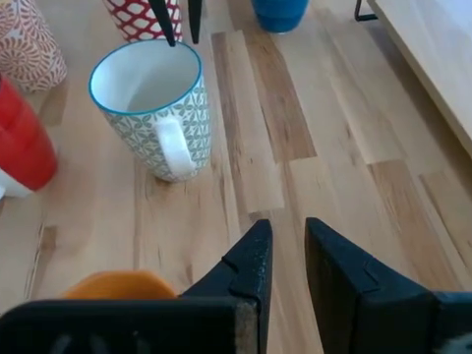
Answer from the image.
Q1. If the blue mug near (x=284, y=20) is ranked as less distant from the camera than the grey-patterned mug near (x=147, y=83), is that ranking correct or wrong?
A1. wrong

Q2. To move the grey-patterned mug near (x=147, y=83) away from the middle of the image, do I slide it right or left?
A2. left

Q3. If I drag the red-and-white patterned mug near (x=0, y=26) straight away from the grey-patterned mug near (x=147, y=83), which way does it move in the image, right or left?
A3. left

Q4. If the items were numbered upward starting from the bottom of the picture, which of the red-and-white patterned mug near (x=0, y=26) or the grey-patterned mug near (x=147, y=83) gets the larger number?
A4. the red-and-white patterned mug

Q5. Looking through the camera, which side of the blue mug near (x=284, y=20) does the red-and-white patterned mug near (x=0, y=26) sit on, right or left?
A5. left

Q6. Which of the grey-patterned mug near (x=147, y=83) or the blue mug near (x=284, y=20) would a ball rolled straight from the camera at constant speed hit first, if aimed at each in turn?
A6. the grey-patterned mug

